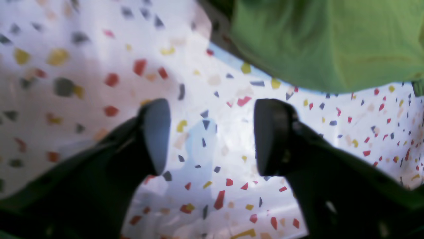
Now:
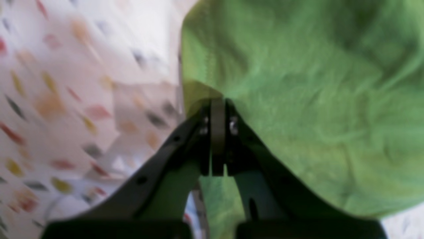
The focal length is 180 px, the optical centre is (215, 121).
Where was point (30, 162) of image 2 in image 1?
out of view
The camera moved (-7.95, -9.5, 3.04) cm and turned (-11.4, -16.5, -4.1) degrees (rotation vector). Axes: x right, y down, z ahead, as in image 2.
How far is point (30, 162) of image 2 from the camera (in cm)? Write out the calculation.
Same point in image 1: out of view, so can't triangulate
Depth ≈ 12.4 cm
